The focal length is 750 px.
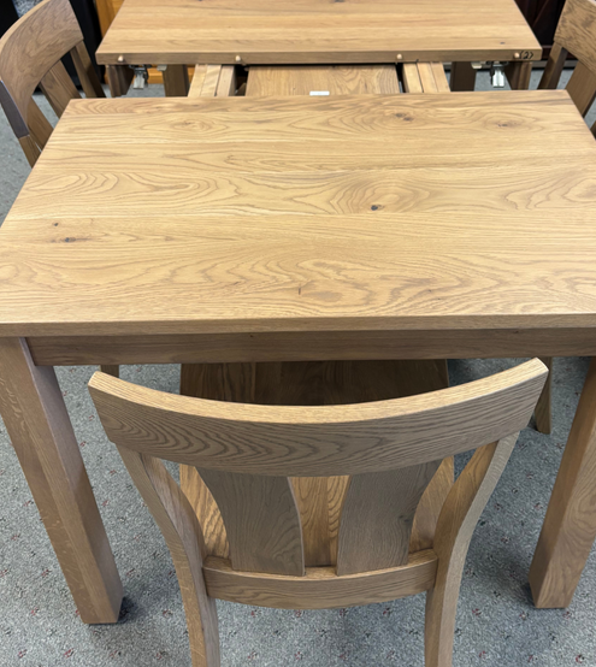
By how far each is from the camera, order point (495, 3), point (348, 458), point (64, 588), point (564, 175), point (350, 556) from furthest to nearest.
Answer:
point (495, 3) > point (64, 588) > point (564, 175) > point (350, 556) > point (348, 458)

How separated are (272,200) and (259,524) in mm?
495

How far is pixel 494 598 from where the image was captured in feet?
4.71

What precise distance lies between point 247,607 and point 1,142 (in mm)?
2180

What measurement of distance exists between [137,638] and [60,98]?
1.14 metres

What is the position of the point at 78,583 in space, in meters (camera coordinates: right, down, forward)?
(-0.39, 0.44, 1.34)

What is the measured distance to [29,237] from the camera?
112 centimetres

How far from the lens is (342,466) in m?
0.75

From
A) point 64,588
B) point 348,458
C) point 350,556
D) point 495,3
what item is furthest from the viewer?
point 495,3

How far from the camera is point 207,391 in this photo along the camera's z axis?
4.36 feet

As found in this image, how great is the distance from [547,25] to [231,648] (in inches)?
109

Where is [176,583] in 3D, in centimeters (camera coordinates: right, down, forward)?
(-24, 49, 148)

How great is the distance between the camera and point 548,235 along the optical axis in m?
1.08

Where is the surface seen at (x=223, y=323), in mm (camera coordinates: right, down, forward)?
(-95, -13, 960)

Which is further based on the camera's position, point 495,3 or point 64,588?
point 495,3

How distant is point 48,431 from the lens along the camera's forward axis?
1123 mm

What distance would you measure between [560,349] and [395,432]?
16.3 inches

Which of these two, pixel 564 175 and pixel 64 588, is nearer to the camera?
pixel 564 175

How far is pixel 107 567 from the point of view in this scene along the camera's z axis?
136cm

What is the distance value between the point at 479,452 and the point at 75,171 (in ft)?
2.61

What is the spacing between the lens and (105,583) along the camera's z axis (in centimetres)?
135

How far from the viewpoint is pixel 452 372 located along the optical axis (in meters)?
1.91

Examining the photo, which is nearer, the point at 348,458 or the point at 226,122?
the point at 348,458
